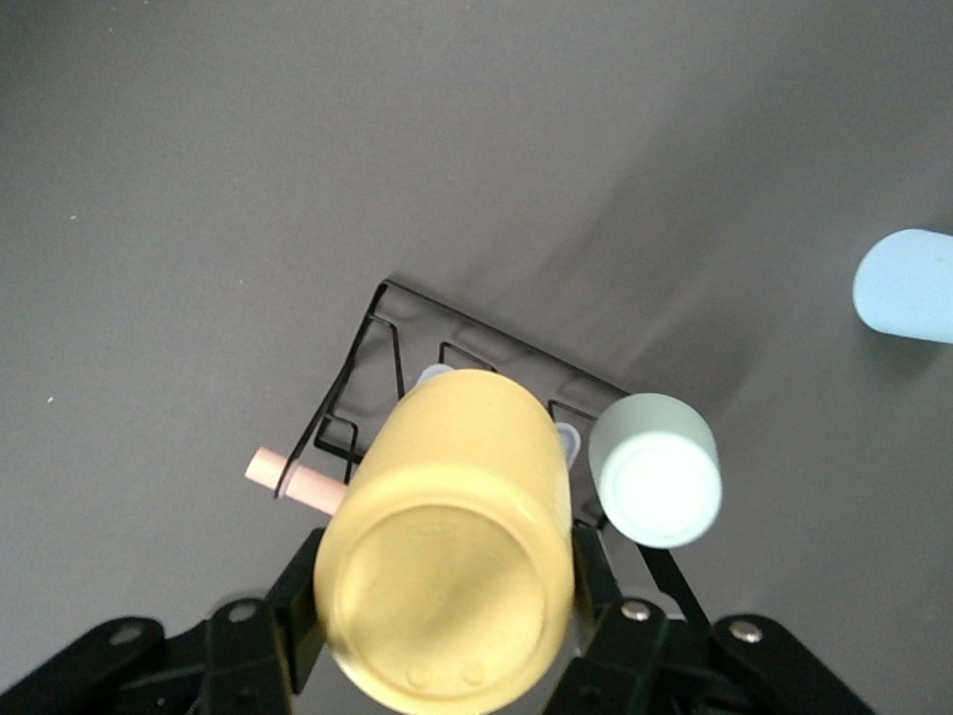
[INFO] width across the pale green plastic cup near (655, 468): 6 centimeters
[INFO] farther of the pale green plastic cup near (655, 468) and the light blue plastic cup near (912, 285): the light blue plastic cup
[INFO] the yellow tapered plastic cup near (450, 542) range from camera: 12 centimeters
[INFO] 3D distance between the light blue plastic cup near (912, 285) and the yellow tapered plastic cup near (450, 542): 39 centimeters
